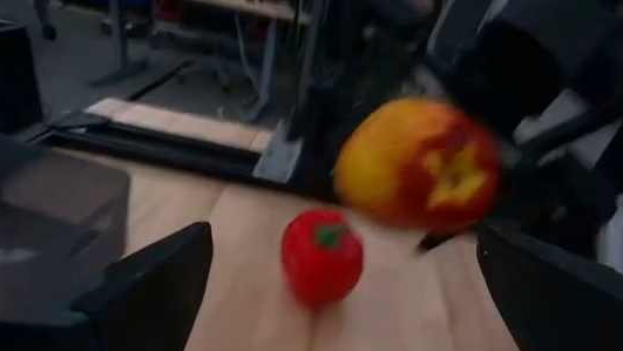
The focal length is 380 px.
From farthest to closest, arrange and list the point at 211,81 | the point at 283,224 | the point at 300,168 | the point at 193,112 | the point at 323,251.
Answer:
the point at 211,81 → the point at 193,112 → the point at 300,168 → the point at 283,224 → the point at 323,251

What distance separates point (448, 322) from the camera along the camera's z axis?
1.234 ft

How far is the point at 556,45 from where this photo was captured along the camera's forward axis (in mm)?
173

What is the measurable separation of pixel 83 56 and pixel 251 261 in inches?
129.23

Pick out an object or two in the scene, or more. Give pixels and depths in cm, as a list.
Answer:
- blurred orange-yellow fruit (419, 163): 17.5 cm
- red bell pepper (323, 255): 32.8 cm

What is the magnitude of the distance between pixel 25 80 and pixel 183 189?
206.5 centimetres

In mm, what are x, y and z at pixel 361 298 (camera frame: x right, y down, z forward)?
(51, 125, 383)

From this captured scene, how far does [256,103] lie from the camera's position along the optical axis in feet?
8.903

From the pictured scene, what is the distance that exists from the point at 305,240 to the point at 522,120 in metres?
0.197

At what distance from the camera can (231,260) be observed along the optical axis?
15.70 inches

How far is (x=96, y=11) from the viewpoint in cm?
384.5

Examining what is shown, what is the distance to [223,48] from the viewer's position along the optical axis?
10.181 feet

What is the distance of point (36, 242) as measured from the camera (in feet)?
1.230

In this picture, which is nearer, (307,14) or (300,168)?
(300,168)

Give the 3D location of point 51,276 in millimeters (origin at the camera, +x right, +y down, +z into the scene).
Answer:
(-198, 77, 289)

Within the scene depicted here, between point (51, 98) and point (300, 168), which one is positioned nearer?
point (300, 168)

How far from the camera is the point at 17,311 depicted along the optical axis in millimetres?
297

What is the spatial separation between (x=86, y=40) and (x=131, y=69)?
822mm
